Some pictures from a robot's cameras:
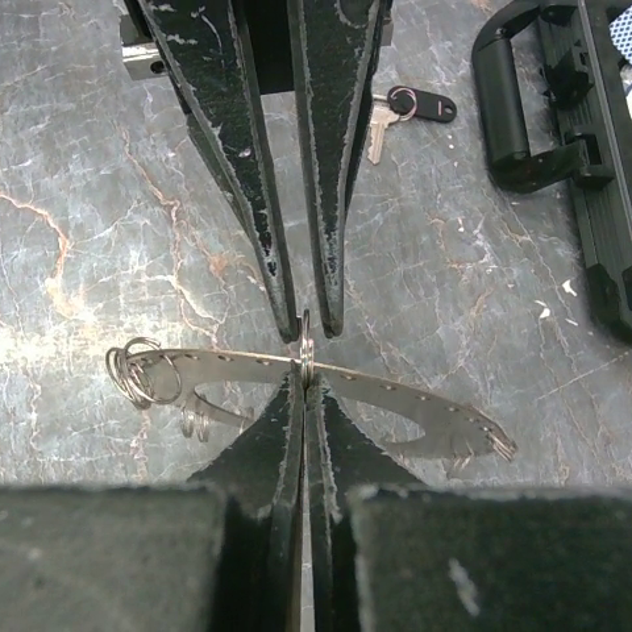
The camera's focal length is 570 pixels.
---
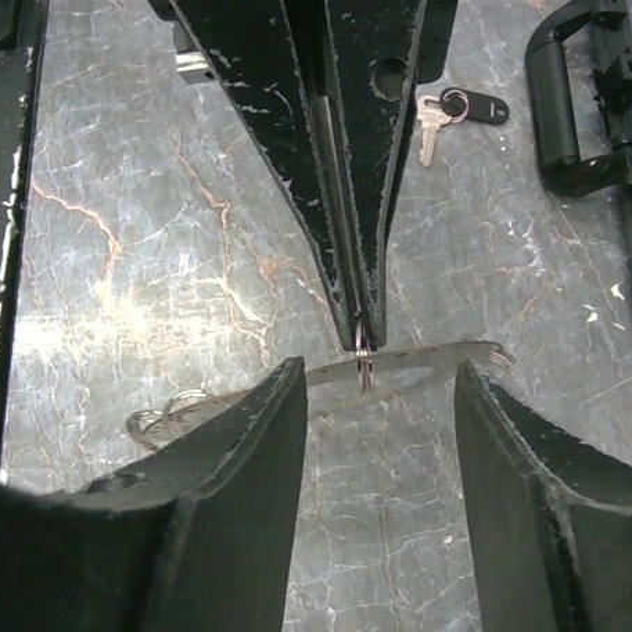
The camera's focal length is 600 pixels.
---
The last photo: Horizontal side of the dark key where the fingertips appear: left
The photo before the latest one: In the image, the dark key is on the right.
